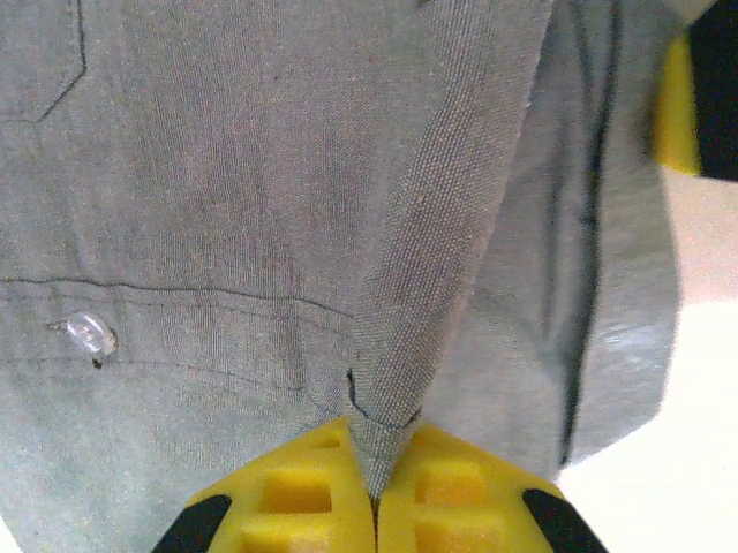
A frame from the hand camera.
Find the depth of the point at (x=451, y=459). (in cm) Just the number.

7.3

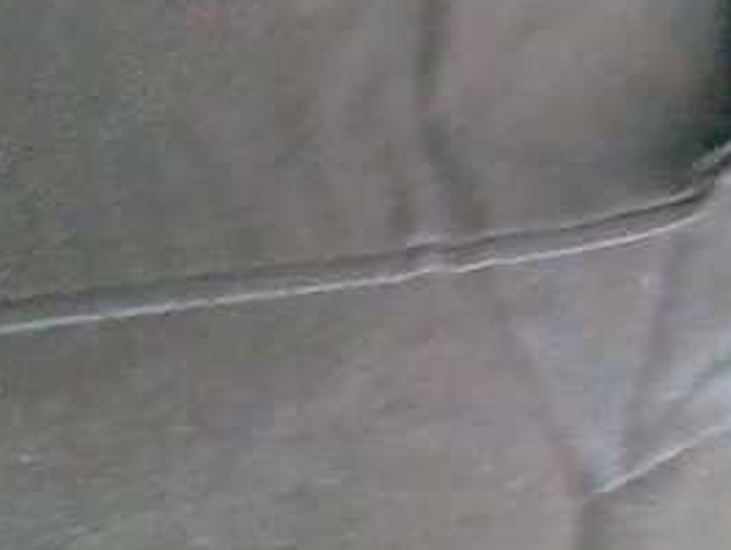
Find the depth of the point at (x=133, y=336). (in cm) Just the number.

10.5

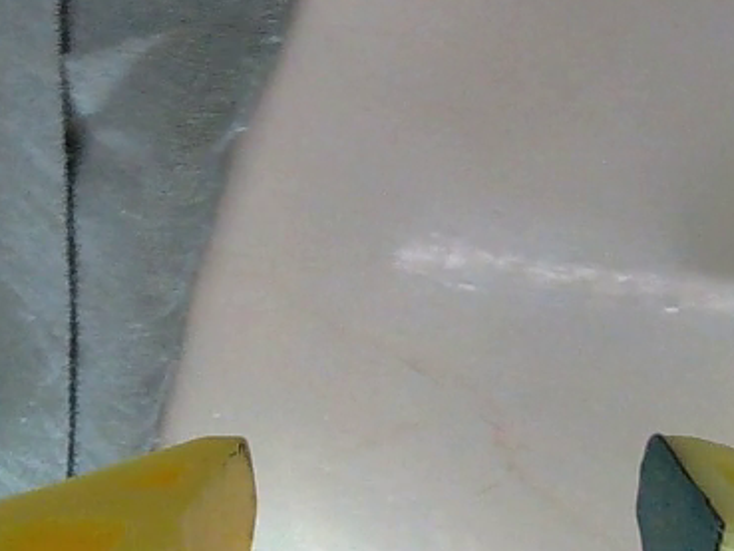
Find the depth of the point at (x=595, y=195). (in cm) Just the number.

10.4

